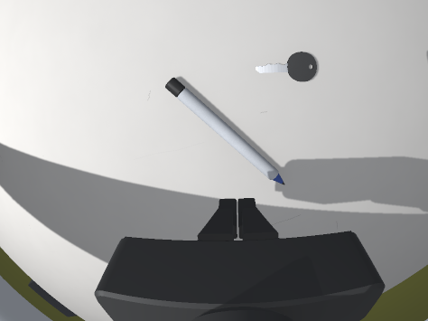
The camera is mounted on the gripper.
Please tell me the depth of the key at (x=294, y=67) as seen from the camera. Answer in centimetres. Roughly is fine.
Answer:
16 cm
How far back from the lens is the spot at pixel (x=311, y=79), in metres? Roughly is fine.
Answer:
0.16 m
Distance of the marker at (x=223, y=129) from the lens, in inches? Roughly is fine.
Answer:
7 in
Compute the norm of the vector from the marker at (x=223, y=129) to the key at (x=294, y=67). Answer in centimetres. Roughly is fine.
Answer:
8 cm
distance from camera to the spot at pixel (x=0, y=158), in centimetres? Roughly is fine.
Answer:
24 cm
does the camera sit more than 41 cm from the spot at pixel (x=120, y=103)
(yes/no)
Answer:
no
